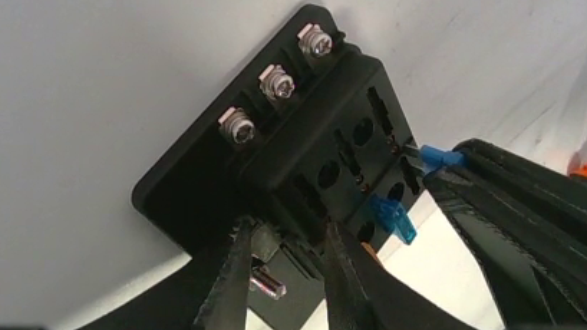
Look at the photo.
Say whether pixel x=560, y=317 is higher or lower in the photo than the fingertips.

lower

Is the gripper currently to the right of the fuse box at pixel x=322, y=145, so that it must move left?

nope

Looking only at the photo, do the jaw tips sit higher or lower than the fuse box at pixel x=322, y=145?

lower

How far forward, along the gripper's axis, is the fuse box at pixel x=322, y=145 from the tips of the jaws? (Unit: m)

0.009 meters

